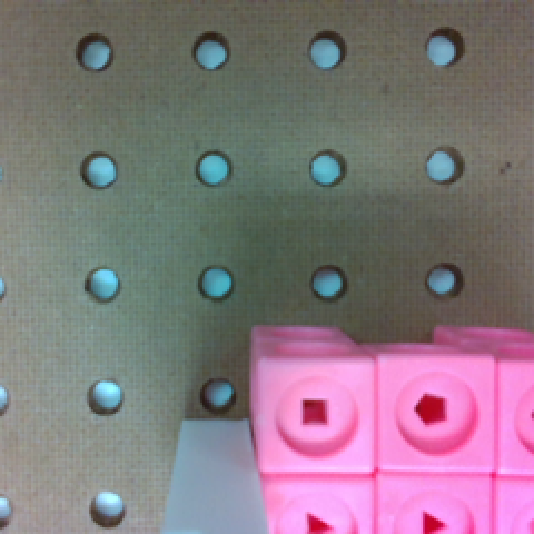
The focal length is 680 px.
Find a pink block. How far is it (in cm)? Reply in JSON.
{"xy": [437, 388], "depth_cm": 11.0}
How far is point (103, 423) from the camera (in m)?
0.153
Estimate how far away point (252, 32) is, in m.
0.149
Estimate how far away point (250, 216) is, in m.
0.150
